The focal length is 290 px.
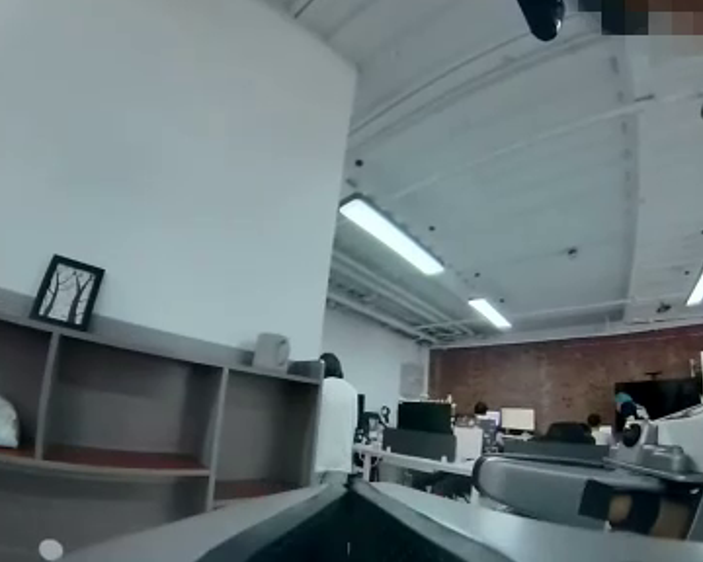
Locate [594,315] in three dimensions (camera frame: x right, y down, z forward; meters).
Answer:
(3.946, 0.413, 4.001)

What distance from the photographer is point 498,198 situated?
7.819 ft

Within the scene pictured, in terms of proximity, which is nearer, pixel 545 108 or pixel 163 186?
pixel 163 186

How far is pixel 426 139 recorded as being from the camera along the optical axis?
1.97m

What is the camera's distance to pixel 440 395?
4908mm

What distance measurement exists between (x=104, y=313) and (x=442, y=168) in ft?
7.43

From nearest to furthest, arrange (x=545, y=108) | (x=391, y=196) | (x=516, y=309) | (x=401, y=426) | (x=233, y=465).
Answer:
1. (x=233, y=465)
2. (x=545, y=108)
3. (x=391, y=196)
4. (x=401, y=426)
5. (x=516, y=309)

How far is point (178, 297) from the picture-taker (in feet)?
2.04

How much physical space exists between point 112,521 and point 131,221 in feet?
2.14

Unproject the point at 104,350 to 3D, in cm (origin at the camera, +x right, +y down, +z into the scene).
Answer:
(-49.9, 12.1, 48.0)

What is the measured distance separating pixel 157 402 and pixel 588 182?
293.4cm

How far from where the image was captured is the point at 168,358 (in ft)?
1.58

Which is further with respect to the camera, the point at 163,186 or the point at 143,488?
the point at 163,186

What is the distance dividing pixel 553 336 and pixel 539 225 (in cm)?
280.0

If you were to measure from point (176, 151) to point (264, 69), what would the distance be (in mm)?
557

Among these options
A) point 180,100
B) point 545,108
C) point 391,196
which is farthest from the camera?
point 391,196

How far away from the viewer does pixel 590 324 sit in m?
4.12

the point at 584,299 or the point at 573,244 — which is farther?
the point at 584,299

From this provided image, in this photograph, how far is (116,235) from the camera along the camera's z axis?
54.9 cm

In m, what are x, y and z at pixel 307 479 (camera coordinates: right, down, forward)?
(-0.109, 0.481, 0.615)

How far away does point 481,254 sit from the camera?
3192 mm

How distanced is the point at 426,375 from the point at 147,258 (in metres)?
5.15

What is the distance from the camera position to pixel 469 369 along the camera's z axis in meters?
4.86
